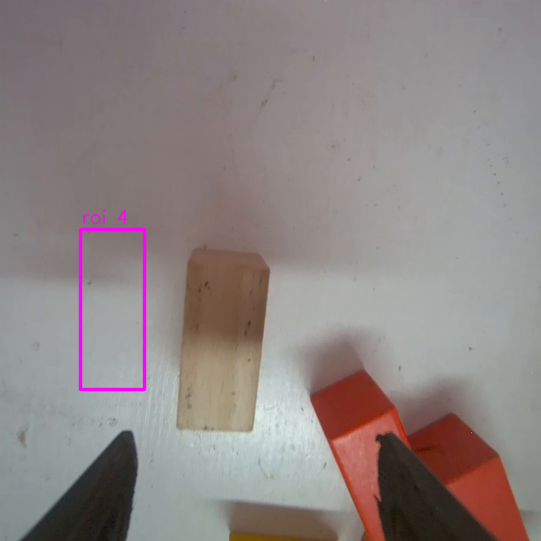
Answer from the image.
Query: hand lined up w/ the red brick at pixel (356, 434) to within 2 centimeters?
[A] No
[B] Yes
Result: [A]
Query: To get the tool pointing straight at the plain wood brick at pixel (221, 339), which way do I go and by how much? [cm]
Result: 1.1 centimeters left, 1.0 centimeters up
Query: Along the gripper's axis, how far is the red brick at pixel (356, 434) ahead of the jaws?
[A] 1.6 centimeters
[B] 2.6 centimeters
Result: [B]
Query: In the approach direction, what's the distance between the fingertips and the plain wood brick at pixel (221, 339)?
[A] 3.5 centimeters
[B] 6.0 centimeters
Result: [A]
